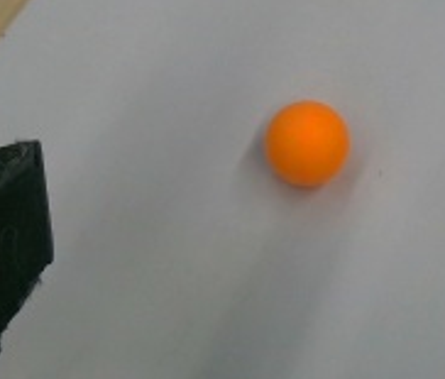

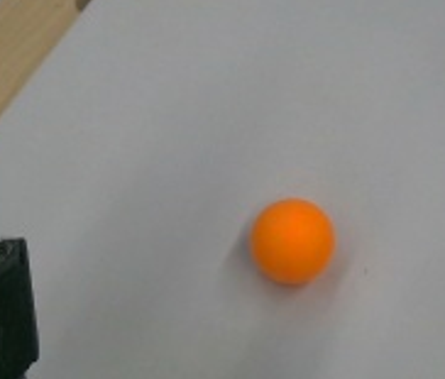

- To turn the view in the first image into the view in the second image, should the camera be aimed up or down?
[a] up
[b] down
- a
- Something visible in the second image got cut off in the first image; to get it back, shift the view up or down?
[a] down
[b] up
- b
